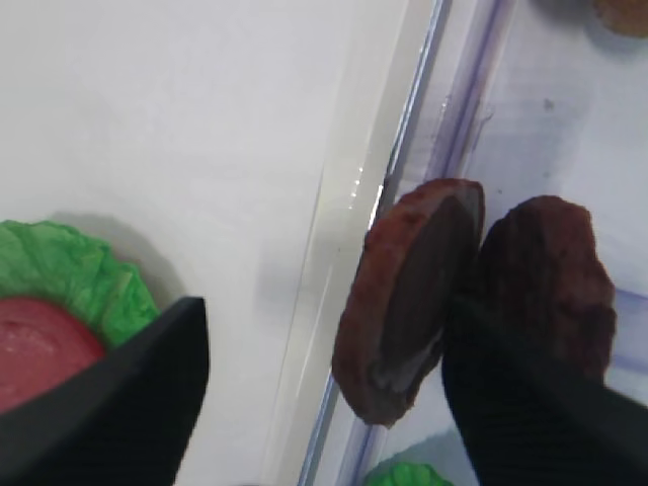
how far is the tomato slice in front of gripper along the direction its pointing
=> 6.2 centimetres
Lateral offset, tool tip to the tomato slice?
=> left by 10.9 centimetres
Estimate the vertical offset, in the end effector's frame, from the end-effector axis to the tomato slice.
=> down by 4.7 centimetres
